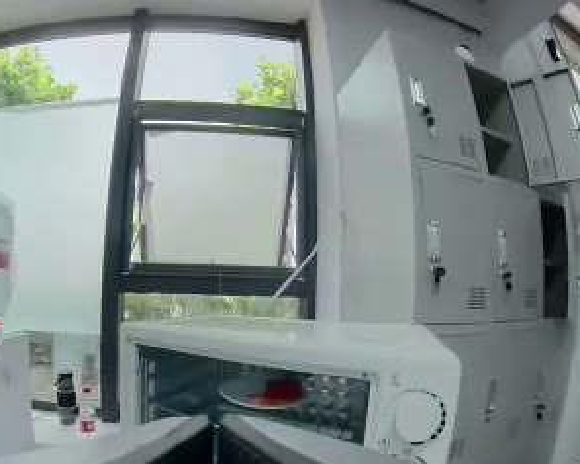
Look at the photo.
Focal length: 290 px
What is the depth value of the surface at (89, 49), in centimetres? Approximately 132.3 cm.
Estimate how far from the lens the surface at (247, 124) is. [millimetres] Approximately 1450 mm.
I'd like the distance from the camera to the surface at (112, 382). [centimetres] Approximately 101.3 cm.
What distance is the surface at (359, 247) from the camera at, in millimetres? Approximately 1031 mm.
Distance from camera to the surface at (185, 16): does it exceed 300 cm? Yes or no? No.
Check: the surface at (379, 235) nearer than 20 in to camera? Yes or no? No.
